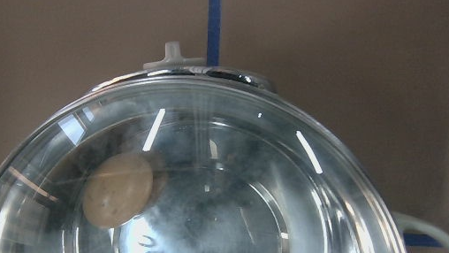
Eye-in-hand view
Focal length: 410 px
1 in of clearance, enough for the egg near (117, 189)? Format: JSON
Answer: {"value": false}
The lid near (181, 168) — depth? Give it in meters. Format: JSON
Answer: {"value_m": 0.294}
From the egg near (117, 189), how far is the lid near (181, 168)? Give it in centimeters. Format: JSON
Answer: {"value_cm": 4.8}
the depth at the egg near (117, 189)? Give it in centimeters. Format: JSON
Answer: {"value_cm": 27.4}
